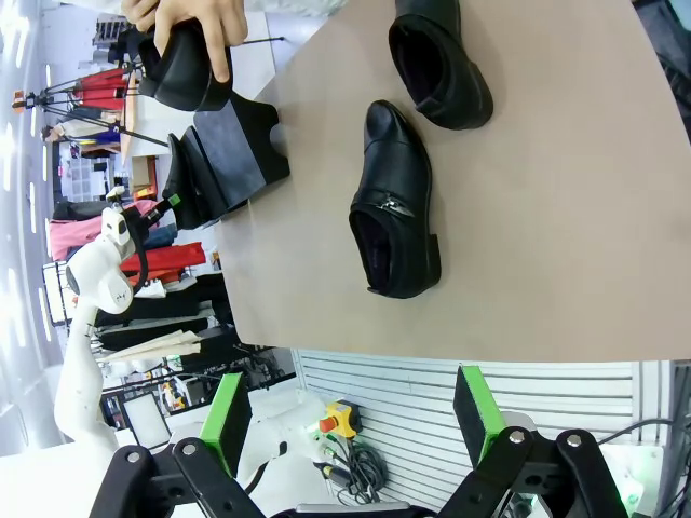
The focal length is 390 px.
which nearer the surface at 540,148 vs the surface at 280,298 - The surface at 540,148
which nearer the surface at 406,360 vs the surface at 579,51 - The surface at 579,51
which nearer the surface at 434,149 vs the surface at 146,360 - The surface at 434,149
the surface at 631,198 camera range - 30.7 cm
